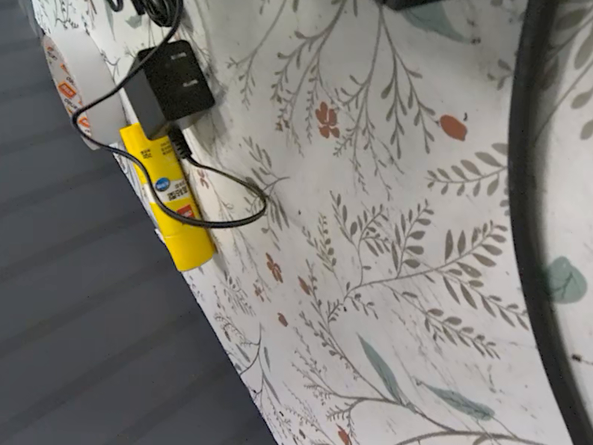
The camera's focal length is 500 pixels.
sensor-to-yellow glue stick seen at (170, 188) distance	35.9 cm
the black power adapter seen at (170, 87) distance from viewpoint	26.3 cm
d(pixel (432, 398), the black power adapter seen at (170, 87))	18.2 cm
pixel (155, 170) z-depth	35.5 cm
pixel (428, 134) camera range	14.4 cm
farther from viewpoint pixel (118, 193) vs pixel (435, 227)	pixel (118, 193)
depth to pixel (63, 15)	47.2 cm
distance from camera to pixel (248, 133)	25.2 cm
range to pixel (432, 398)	20.9 cm
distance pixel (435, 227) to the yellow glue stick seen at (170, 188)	23.6 cm
